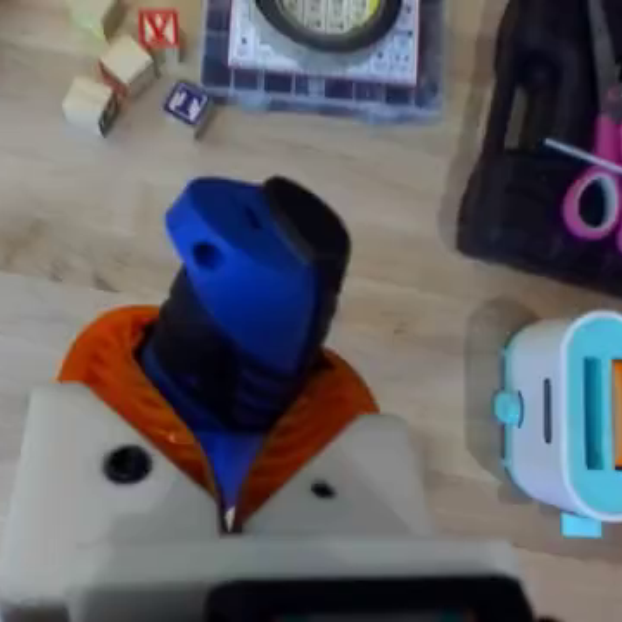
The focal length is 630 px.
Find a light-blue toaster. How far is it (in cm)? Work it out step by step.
Pixel: (586, 415)
Edges: (570, 319), (575, 537)
Apparent size = sqrt((575 - 570)^2 + (537 - 319)^2) = 218 px
Real size ≈ 14.8 cm
Distance = focal length * real size / apparent size = 630 * 14.8 / 218 = 42.8 cm
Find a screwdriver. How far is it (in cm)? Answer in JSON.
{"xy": [244, 311], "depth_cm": 15.6}
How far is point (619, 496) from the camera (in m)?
0.40
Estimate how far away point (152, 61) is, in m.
0.48
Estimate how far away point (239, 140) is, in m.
0.51
